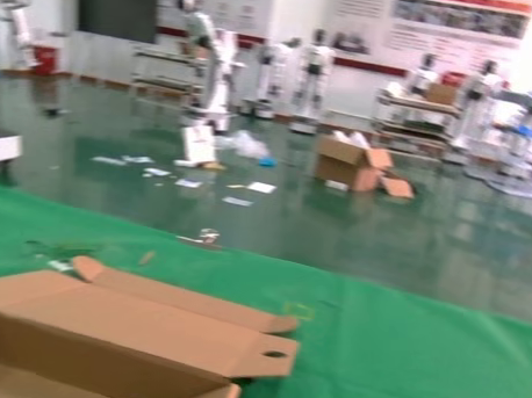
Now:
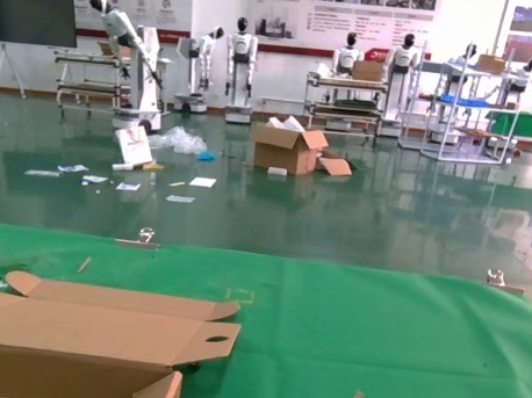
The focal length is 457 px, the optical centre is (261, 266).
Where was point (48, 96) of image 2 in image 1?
[123, 88]
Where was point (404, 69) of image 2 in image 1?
[479, 95]
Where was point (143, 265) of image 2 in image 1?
[203, 266]
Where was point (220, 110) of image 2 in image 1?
[286, 118]
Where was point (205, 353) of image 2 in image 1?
[263, 368]
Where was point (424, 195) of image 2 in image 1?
[485, 227]
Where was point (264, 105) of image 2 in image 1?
[331, 117]
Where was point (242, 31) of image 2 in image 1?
[317, 43]
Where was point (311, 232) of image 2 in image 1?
[364, 251]
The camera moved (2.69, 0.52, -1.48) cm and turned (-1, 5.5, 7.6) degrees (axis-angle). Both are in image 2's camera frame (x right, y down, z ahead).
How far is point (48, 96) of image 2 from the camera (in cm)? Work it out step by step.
Same point in image 1: (123, 88)
Lens distortion: small
With the camera's turn undone = (123, 88) rotated by (1, -5.5, -7.6) degrees = (48, 96)
Disparity in x = 48 - 48 = 0 px, too small to triangulate
Depth by eye ≈ 609.9 cm
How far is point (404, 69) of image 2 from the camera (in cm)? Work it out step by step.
Same point in image 1: (479, 95)
Lens distortion: small
With the camera's turn undone = (479, 95) rotated by (1, -5.5, -7.6) degrees = (405, 69)
Disparity in x = 405 - 404 = 1 px, too small to triangulate
Depth by eye ≈ 524.9 cm
